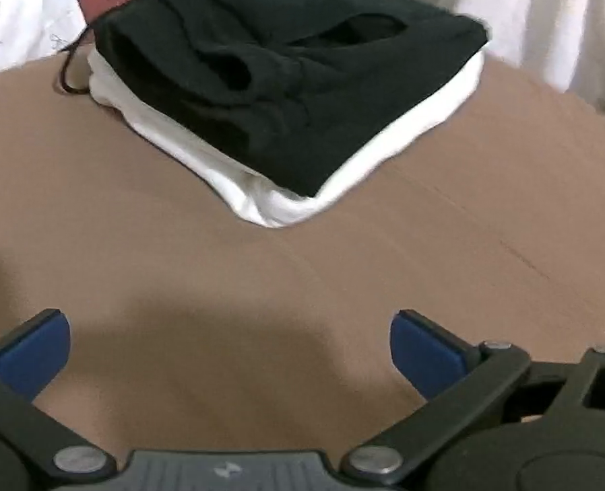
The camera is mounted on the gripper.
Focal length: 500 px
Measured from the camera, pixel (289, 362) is 32.1 cm away.
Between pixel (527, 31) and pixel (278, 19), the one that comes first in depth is pixel (278, 19).
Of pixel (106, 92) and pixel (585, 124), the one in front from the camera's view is pixel (106, 92).
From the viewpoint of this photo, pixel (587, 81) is 79.9 cm away.
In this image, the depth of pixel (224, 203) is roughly 41.3 cm.
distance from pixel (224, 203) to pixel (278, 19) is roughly 17.2 cm
